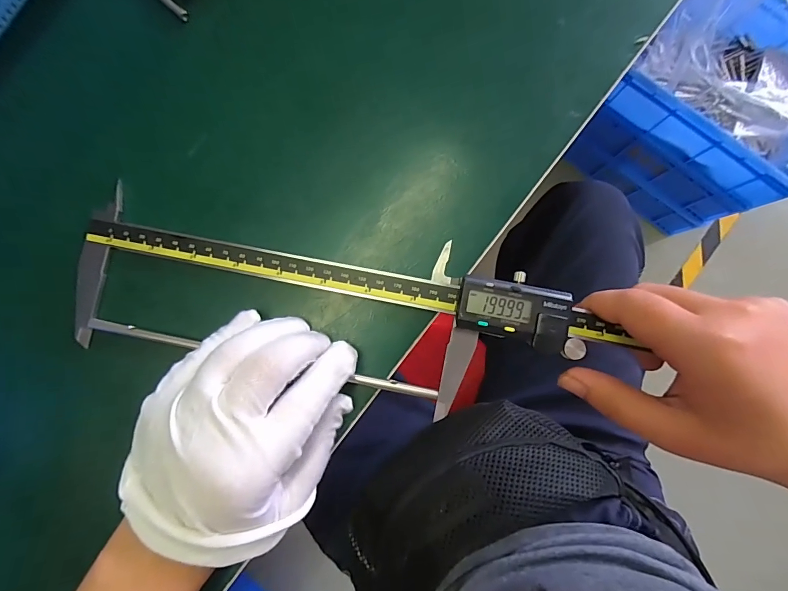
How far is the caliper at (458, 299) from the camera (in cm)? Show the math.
Opposite edges: (88, 226), (639, 348)
Physical span ≈ 31.5 cm
Span in the image = √((639 − 88)² + (348 − 226)²) = 564 px
Focal length ≈ 390 px
Distance = focal length × physical span ÷ span in the image = 390 × 31.5 ÷ 564 = 21.8 cm
